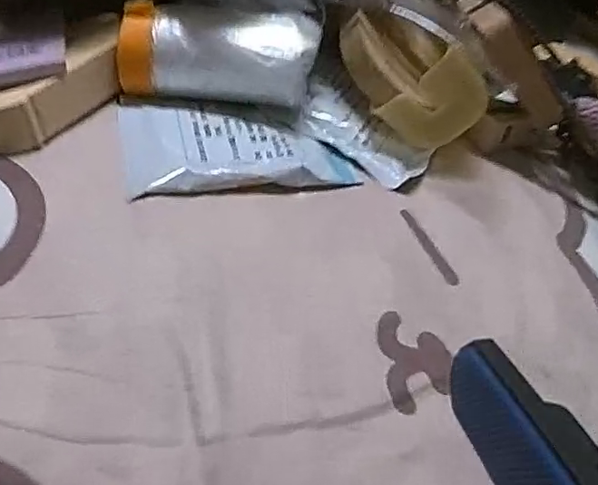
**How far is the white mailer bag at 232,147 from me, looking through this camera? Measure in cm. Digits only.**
22

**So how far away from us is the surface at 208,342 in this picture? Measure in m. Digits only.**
0.17

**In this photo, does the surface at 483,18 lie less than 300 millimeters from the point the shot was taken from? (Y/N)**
Y

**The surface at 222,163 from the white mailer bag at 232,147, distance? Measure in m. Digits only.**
0.01

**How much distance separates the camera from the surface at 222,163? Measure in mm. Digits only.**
211

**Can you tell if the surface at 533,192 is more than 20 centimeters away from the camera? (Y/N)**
Y

